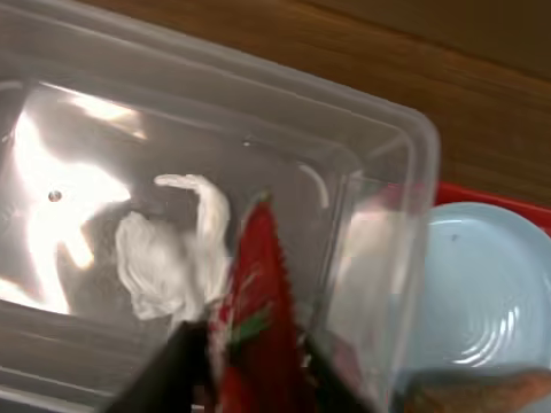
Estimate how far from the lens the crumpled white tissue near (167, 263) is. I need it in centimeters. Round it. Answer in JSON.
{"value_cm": 24}

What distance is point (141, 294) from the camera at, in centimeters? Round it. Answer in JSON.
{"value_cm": 25}

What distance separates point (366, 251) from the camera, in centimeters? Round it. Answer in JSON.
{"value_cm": 24}

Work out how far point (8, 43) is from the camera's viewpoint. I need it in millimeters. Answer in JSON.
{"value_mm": 217}

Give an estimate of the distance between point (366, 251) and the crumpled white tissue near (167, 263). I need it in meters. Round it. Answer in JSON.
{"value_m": 0.13}

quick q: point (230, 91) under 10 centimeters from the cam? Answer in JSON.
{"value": false}

